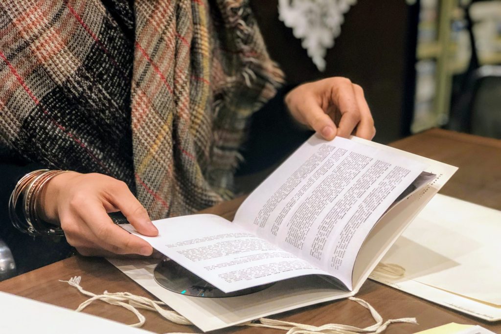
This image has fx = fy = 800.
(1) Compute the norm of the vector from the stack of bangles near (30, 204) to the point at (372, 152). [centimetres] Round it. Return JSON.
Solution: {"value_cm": 32}
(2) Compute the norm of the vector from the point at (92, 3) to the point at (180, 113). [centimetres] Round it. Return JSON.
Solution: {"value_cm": 15}
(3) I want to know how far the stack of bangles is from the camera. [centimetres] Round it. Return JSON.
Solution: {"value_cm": 74}
